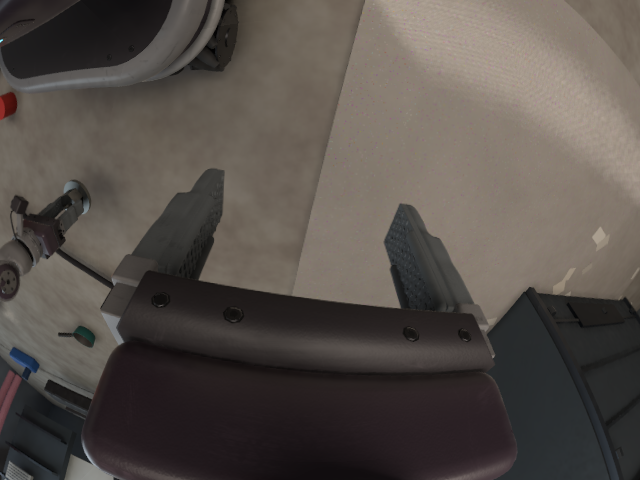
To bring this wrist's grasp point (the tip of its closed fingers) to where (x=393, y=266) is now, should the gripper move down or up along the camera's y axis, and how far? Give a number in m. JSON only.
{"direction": "down", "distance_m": 0.031}

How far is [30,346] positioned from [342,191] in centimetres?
255.6

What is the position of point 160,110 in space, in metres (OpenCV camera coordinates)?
(-0.331, -0.269, 0.480)

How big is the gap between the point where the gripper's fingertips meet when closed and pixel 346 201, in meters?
0.475

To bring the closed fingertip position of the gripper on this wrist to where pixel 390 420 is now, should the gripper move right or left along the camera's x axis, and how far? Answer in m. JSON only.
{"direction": "right", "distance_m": 0.019}

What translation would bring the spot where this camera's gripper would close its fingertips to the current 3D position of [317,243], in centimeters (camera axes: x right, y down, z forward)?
(-0.1, 2.6, 53.4)

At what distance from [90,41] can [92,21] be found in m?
0.026

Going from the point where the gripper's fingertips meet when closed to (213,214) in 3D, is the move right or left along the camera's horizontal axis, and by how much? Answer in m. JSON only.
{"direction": "left", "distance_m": 0.045}

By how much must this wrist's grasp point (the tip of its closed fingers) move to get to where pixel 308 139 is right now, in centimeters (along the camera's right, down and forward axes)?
(-1.7, -18.3, 38.8)

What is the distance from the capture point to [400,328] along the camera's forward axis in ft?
0.219

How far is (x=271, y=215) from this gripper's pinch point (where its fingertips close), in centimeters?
50.6

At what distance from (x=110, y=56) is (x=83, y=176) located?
506mm

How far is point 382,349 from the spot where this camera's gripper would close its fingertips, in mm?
103

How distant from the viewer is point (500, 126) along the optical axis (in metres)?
0.504

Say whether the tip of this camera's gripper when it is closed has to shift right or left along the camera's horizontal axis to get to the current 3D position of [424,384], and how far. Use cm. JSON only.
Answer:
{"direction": "right", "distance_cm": 2.9}

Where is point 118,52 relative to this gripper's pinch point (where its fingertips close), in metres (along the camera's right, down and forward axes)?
(-0.227, -0.198, 0.063)

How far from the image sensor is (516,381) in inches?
29.94

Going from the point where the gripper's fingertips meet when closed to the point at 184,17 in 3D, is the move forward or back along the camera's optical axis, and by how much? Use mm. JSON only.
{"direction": "forward", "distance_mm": 57}

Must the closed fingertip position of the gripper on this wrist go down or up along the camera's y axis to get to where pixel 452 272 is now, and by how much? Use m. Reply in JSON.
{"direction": "down", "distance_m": 0.031}

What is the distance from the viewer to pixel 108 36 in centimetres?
20.1
